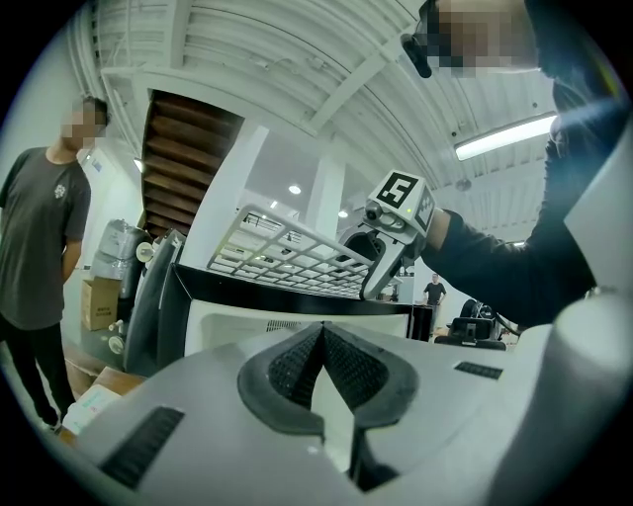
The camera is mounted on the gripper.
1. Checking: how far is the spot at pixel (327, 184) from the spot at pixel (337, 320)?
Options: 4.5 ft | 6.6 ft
4.5 ft
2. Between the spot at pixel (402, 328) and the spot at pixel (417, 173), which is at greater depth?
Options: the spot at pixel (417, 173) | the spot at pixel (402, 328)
the spot at pixel (417, 173)
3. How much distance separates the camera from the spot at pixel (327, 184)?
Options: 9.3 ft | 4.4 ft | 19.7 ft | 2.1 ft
4.4 ft
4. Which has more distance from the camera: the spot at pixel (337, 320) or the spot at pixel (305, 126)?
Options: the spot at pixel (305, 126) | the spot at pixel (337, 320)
the spot at pixel (305, 126)
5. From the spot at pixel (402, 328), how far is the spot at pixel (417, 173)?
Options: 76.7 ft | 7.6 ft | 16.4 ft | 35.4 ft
7.6 ft
